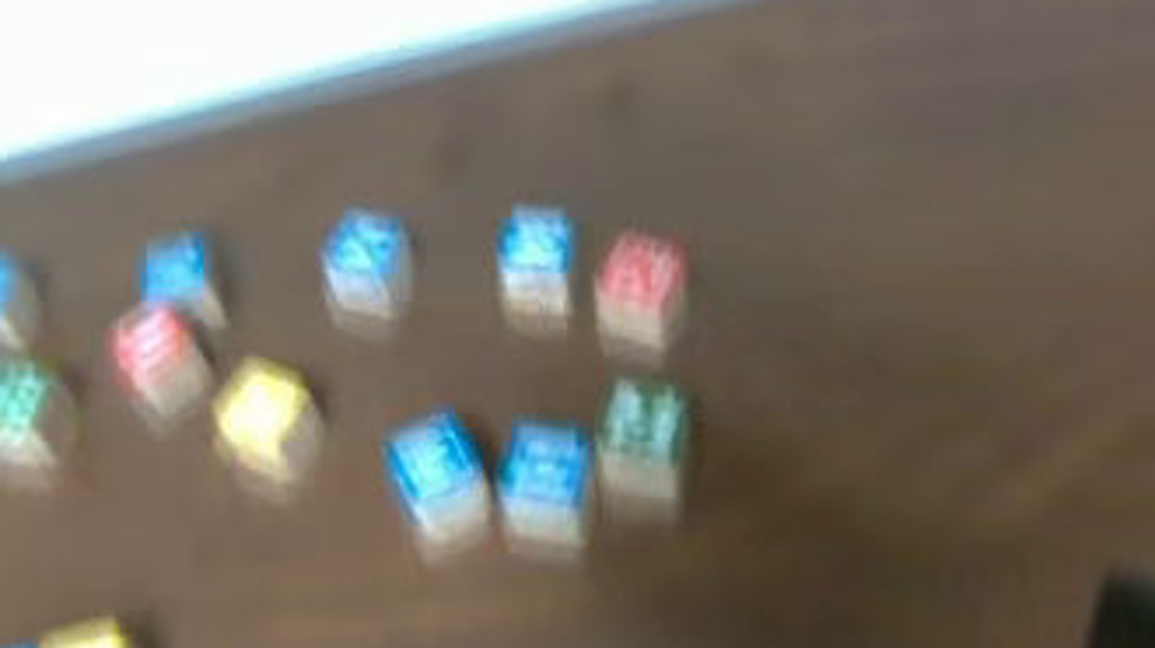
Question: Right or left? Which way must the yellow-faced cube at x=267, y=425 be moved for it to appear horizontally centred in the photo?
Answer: right

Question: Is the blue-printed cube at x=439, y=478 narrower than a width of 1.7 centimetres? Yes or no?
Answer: no

